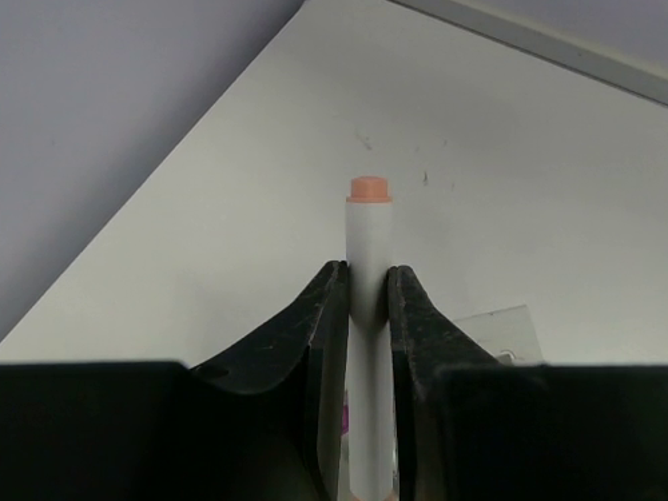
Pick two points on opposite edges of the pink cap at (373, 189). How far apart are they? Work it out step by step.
Actual size ≈ 1.0 cm
Endpoints: (352, 189), (388, 189)
Size in pixels = 388 - 352 = 36 px
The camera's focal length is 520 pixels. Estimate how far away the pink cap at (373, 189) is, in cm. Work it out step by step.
Distance from the camera = focal length * actual size / size in pixels = 520 * 1.0 / 36 = 14.4 cm
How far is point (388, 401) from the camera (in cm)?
15.1
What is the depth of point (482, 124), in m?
0.38
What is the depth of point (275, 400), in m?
0.05
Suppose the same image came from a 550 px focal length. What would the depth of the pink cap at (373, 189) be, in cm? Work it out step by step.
Distance from the camera = focal length * actual size / size in pixels = 550 * 1.0 / 36 = 15.3 cm
